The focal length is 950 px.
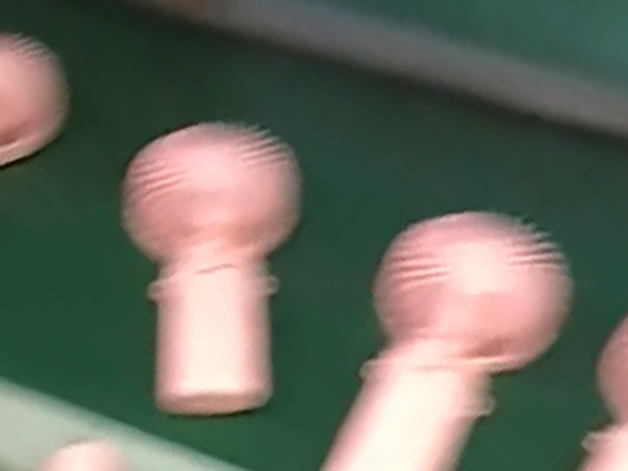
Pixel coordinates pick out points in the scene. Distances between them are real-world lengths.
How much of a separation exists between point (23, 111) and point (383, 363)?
0.280 m

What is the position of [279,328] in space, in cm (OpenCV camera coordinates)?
(-3.1, 8.1, 84.0)

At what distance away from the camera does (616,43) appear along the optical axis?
109.7 centimetres

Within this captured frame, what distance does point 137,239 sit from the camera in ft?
1.809

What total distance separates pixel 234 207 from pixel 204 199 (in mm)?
20

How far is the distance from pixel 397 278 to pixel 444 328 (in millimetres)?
39

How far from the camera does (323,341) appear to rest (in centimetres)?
85.1

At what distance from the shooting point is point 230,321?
51.7 cm

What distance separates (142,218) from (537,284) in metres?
0.225

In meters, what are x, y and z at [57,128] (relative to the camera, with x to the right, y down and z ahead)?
(-0.168, -0.070, 0.614)

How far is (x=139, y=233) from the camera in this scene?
550mm

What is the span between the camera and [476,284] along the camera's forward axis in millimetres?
525

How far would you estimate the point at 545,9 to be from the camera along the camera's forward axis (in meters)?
1.051

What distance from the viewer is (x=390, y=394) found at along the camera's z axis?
0.483 meters

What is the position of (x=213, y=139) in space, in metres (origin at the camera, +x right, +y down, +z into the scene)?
(-0.060, -0.058, 0.566)

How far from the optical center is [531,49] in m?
1.075
